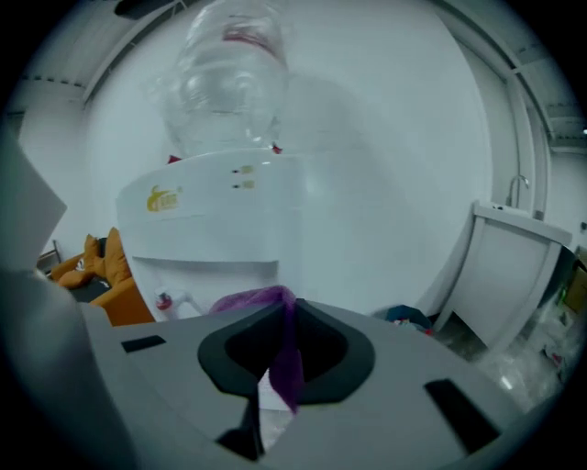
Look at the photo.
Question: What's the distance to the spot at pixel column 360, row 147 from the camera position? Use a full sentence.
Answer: Looking through the camera, the spot at pixel column 360, row 147 is about 16.2 in away.

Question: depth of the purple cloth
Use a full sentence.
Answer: The camera sees the purple cloth at a depth of 3.9 in.

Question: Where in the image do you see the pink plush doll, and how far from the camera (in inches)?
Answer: The camera can't see the pink plush doll from here.

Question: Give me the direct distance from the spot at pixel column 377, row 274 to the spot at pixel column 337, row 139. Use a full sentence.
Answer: The vector from the spot at pixel column 377, row 274 to the spot at pixel column 337, row 139 has a length of 20.3 in.

